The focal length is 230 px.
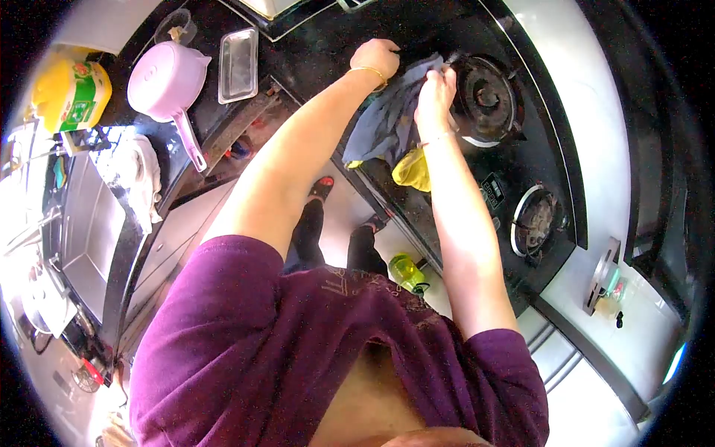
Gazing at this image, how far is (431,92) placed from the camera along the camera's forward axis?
29.5 centimetres

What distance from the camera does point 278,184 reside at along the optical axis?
0.684ft

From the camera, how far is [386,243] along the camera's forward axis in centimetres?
150.1

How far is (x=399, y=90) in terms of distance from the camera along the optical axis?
13.04 inches

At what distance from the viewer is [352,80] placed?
26.7cm

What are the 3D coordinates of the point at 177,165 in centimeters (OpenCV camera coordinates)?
(-35.6, -13.3, 36.7)

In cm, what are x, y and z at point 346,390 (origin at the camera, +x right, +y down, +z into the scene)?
(-0.2, 13.6, 16.1)

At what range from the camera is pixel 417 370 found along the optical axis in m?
0.17

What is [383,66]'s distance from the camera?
0.28 m

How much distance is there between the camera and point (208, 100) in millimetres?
336

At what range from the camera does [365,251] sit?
1095 millimetres

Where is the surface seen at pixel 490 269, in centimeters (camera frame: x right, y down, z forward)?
(18.1, 5.1, 25.1)
